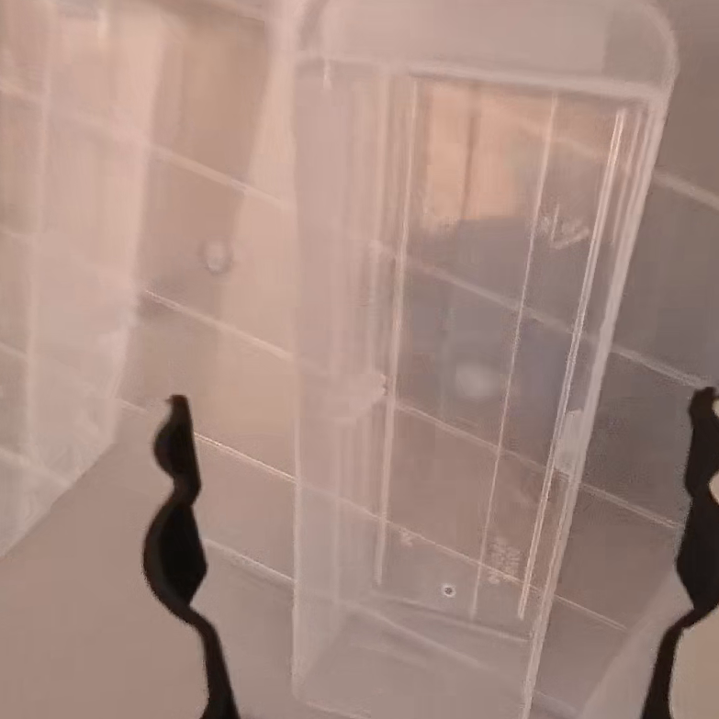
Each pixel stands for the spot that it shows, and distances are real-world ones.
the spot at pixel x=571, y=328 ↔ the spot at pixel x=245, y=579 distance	12.5 cm.
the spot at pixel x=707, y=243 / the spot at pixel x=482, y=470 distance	7.3 cm.
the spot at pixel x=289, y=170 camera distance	17.3 cm.
